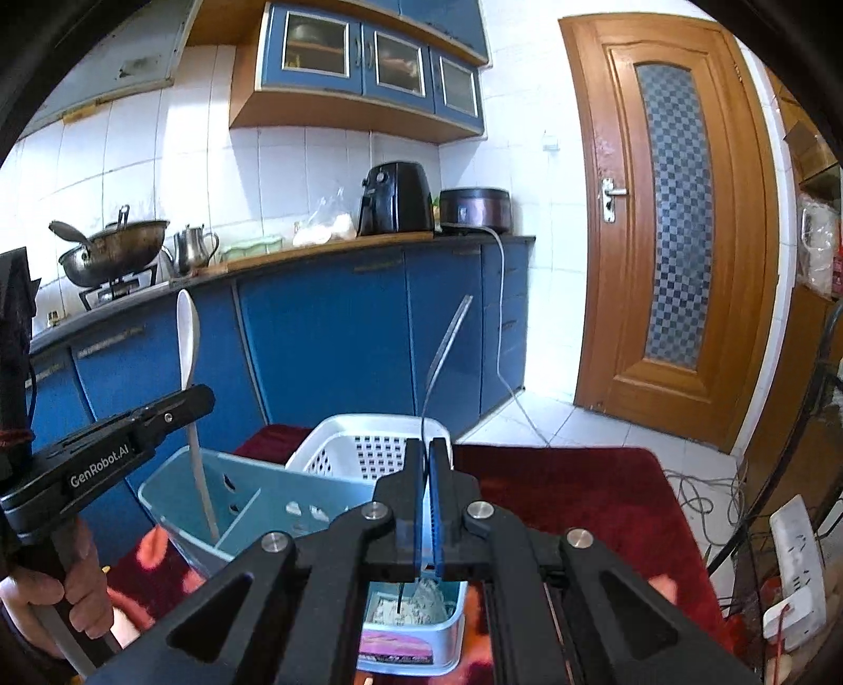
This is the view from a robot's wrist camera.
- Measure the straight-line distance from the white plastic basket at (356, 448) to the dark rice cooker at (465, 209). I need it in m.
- about 1.188 m
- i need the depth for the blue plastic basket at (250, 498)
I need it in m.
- about 0.182 m
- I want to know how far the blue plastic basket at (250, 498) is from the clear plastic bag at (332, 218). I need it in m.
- about 0.970 m
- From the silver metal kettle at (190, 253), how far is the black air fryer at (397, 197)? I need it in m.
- about 0.697 m
